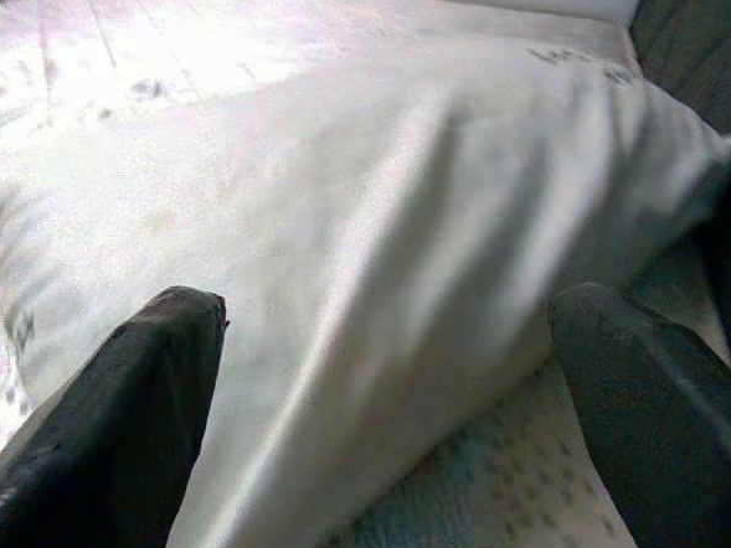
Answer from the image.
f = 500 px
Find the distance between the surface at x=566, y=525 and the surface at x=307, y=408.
Just about 18.7 cm.

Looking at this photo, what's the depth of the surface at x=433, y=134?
27.3 cm, roughly.

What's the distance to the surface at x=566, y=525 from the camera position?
I'd say 27.5 cm.

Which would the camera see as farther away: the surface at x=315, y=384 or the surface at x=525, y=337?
It's the surface at x=525, y=337.

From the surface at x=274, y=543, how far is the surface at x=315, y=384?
Looks like 5.0 cm.

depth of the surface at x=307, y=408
It's about 17.0 cm away.

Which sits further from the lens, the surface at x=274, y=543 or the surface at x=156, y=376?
The surface at x=274, y=543, I'd say.

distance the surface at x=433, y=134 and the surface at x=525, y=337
It comes to 11.6 cm.

